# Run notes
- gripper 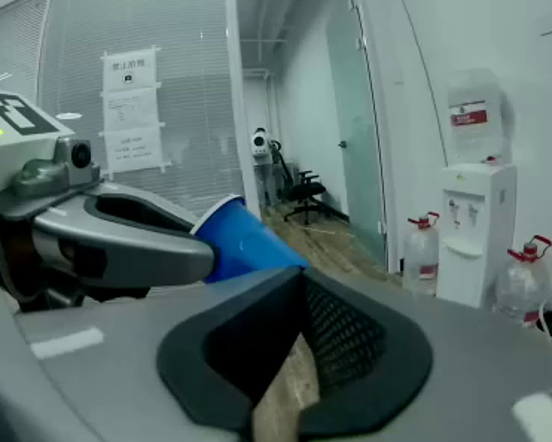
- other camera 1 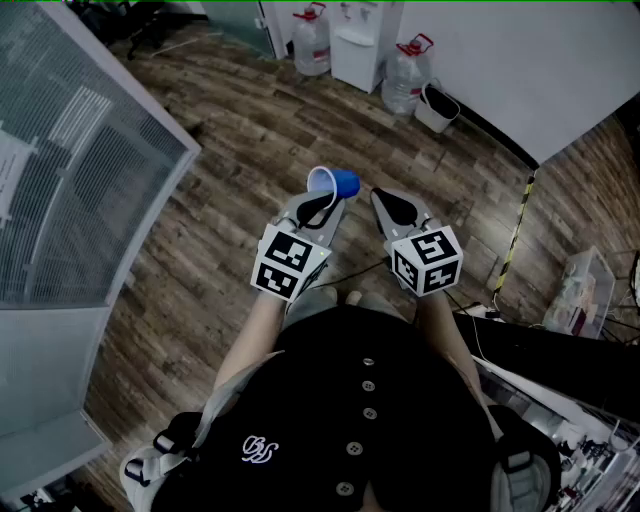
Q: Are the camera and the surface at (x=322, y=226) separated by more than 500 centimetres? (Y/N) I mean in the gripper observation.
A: N.
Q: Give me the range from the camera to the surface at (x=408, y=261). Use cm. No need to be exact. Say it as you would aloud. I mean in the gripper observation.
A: One hundred thirty-six centimetres.
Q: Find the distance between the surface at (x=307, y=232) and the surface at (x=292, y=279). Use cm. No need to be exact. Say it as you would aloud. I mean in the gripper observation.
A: Two hundred seventy-three centimetres.
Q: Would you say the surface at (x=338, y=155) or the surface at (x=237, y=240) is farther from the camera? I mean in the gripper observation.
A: The surface at (x=338, y=155).
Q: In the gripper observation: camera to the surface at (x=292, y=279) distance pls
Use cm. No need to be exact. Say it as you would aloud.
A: Eleven centimetres.
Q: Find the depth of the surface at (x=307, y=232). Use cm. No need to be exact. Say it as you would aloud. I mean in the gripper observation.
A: Two hundred eighty-one centimetres.
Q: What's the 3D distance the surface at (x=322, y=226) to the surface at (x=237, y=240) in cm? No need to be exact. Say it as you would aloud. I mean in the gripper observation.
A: Two hundred eighty-one centimetres.
